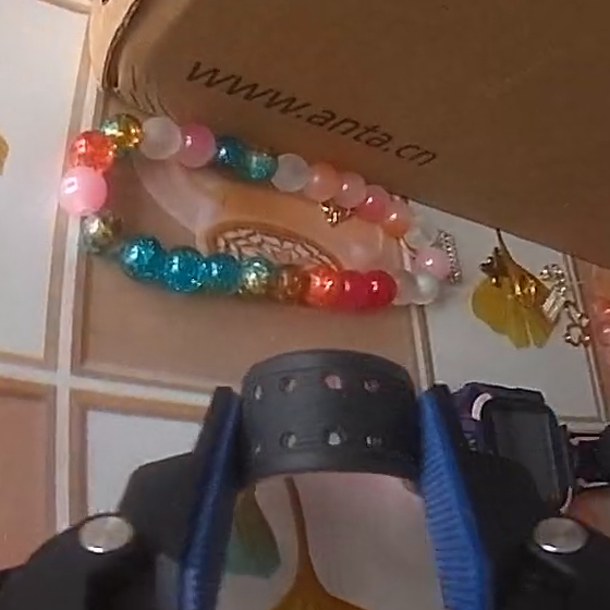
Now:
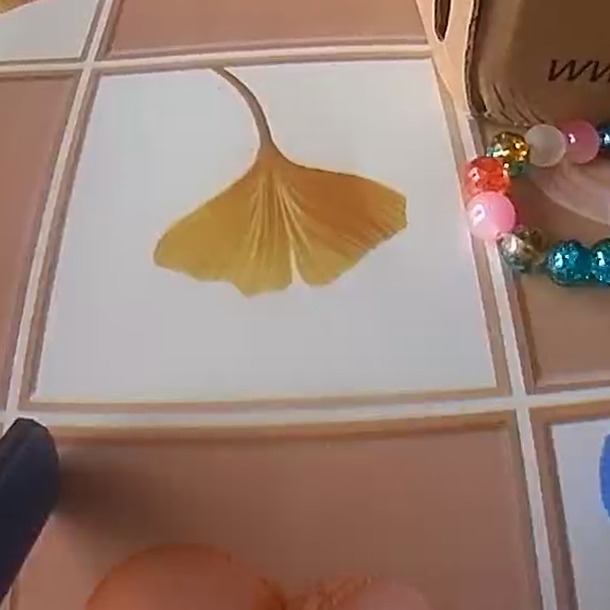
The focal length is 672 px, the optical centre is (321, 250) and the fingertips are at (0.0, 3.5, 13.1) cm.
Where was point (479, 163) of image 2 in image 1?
[89, 136]
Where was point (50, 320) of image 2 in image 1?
out of view
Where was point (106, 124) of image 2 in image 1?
out of view
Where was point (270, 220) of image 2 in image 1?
out of view
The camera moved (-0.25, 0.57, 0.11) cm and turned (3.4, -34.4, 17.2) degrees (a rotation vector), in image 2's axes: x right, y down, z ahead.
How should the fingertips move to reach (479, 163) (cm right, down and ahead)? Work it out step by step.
Same point in image 1: (89, 136)
Lens distortion: large, but it mostly cancels out here
Without the rotation = (89, 136) rotated by (-3.4, 34.4, -17.2) degrees = (483, 190)
Shift in y = 190 − 163 = 27 px
Pixels from centre = 190 − 250 = -60 px
Depth = (focal length × move down − pixels from centre × move ahead) ÷ shift = (672 × 0.57 − (-60) × 0.11) ÷ 27 = (383.04 − (-6.6)) ÷ 27 = 389.64 ÷ 27 = 14.4 cm
Right of the camera = (x − centre x) × depth ÷ focal length = (479 − 321) × 14.4 ÷ 672 = 3.4 cm
Down from the camera = (y − centre y) × depth ÷ focal length = (163 − 250) × 14.4 ÷ 672 = -1.9 cm
Offset = (right, down, depth) − fingertips = (3.4, -1.9, 14.4) − (0.0, 3.5, 13.1) = (3.4, -5.4, 1.3) cm
Between the fingers? no
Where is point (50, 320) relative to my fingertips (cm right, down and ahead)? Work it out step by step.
Same point in image 1: out of view, so can't triangulate
Estimated depth ≈ 12.8 cm
Right of the camera ≈ -5.5 cm
Down from the camera ≈ 1.4 cm
Offset = (right, down, depth) − fingertips = (-5.5, 1.4, 12.8) − (0.0, 3.5, 13.1) = (-5.5, -2.1, -0.3) cm
Between the fingers? no
